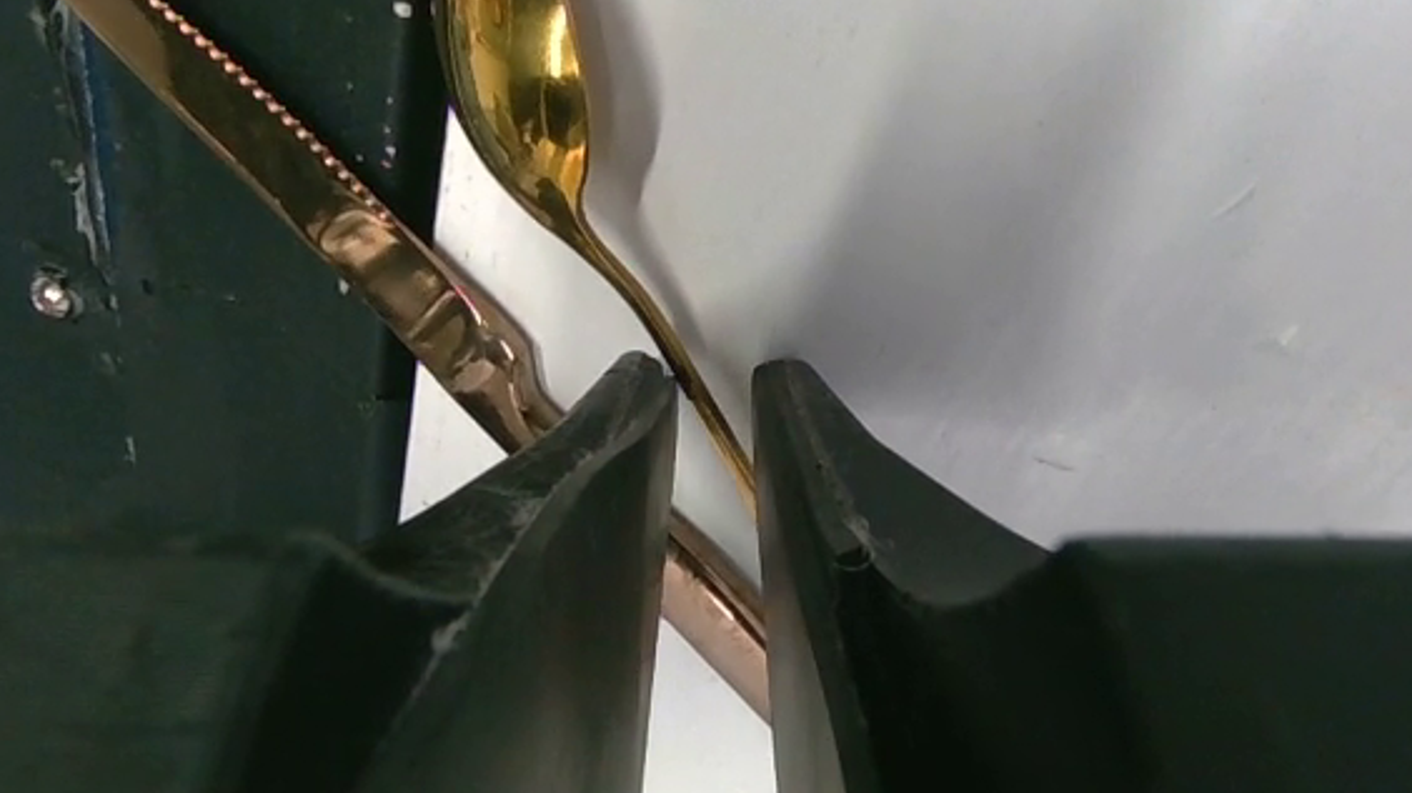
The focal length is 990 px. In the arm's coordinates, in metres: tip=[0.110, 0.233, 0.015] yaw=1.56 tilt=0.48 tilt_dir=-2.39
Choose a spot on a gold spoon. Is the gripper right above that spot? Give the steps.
Gold spoon: at (504, 23)
Spot straight below the gripper: (720, 363)
Offset right in the picture ≈ -0.029 m
Offset up in the picture ≈ 0.053 m
Picture right, in the arm's axes = (cos(yaw), sin(yaw)) = (cos(1.56), sin(1.56)) = (0.011, 1.000)
Picture up, in the arm's axes = (-sin(yaw), cos(yaw)) = (-1.000, 0.011)
Move = offset right × picture right + offset up × picture up = -0.029 × (0.011, 1.000) + 0.053 × (-1.000, 0.011) = (-0.053, -0.028) m
Target = tip + move = (0.110, 0.233) + (-0.053, -0.028) = (0.057, 0.205) m
Length of the move = √((-0.053)² + (-0.028)²) = 0.060 m
Lined up (within 0.02 m)? 0.060 ≥ 0.02, so no
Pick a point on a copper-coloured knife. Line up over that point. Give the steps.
Copper-coloured knife: at (466, 341)
Spot straight below the gripper: (720, 363)
Offset right in the picture ≈ -0.043 m
Offset up in the picture ≈ -0.003 m
Picture right, in the arm's axes = (cos(yaw), sin(yaw)) = (cos(1.56), sin(1.56)) = (0.011, 1.000)
Picture up, in the arm's axes = (-sin(yaw), cos(yaw)) = (-1.000, 0.011)
Move = offset right × picture right + offset up × picture up = -0.043 × (0.011, 1.000) + (-0.003) × (-1.000, 0.011) = (0.003, -0.043) m
Target = tip + move = (0.110, 0.233) + (0.003, -0.043) = (0.113, 0.190) m
Length of the move = √(0.003² + (-0.043)²) = 0.043 m
Lined up to begin with (within 0.02 m)? 0.043 ≥ 0.02, so no
